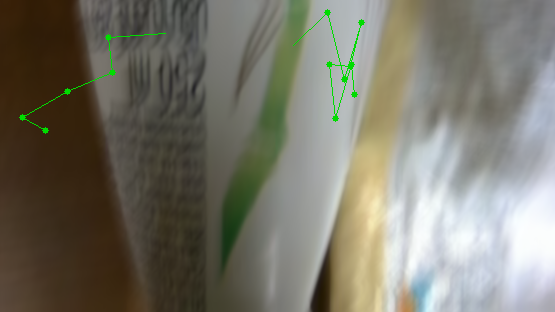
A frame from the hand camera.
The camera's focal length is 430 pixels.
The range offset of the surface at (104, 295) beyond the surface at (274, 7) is 2.5 in.
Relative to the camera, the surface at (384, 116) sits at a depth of 5.3 in.
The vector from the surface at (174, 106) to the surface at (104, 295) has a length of 4.0 in.
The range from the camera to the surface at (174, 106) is 3.4 in.
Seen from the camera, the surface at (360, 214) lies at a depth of 5.8 in.
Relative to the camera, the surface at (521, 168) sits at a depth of 5.3 in.
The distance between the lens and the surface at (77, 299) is 6.0 in.
